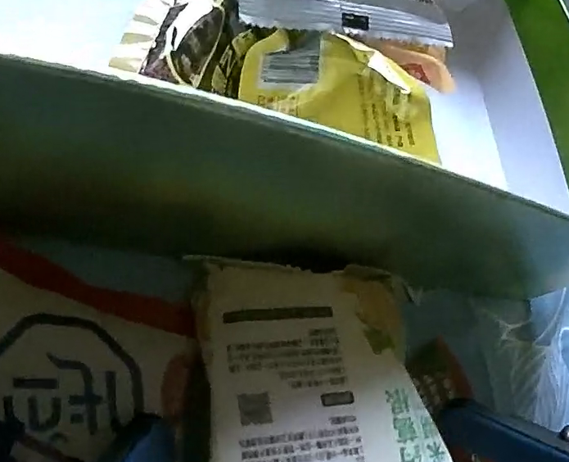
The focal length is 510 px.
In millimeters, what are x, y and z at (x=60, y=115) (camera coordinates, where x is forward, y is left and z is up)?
(79, 39, 20)

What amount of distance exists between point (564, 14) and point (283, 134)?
0.226m

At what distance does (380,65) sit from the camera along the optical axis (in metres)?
0.174

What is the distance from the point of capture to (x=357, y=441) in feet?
0.377

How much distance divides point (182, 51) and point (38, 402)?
0.097 m

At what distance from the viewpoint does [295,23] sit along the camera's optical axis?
0.422 ft

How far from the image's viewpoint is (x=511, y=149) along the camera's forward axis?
9.82 inches

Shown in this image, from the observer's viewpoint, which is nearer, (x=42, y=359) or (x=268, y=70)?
(x=42, y=359)

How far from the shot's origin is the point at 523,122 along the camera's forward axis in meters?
0.244

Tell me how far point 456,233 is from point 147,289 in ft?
0.292

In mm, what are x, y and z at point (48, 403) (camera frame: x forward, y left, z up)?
(102, 56, -37)

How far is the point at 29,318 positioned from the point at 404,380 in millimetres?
99

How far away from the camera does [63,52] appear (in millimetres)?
148

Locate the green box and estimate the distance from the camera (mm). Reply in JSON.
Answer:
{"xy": [189, 166], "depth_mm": 98}

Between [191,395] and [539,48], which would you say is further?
[539,48]

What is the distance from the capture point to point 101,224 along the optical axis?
119 millimetres

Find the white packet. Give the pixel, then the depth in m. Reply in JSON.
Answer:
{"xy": [320, 437], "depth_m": 0.113}

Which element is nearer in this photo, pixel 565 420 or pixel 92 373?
pixel 92 373

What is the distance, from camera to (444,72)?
221mm
